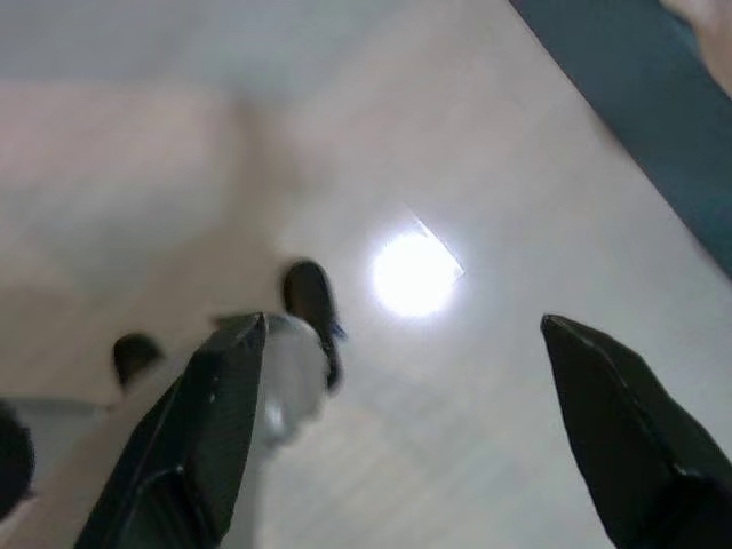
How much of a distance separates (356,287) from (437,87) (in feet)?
0.935

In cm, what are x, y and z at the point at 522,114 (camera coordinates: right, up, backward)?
(20.6, 20.4, -61.2)

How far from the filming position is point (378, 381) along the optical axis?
624mm

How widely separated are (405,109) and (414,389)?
1.228 ft

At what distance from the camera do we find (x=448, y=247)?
24.30 inches

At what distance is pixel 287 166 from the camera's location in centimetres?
61.4

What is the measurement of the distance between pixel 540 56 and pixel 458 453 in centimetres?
54.8

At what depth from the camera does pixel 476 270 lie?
0.621 meters

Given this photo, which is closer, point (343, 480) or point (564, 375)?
point (564, 375)

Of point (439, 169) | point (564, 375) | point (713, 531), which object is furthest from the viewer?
point (439, 169)

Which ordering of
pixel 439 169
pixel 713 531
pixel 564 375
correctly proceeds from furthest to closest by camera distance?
pixel 439 169
pixel 564 375
pixel 713 531

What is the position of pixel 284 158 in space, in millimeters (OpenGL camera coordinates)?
(-109, 146, -613)

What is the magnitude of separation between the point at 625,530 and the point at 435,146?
0.574 m

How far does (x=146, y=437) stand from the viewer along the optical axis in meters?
0.070

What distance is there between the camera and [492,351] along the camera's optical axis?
634 mm

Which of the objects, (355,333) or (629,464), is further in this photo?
(355,333)

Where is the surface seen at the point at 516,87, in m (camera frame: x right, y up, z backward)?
(0.199, 0.241, -0.614)

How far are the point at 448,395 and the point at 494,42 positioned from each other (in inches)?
18.66

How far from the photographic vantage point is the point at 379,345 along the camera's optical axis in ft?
2.034

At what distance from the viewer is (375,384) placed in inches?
24.58

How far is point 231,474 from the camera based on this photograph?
84 millimetres

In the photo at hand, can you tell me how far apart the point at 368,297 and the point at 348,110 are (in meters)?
0.249
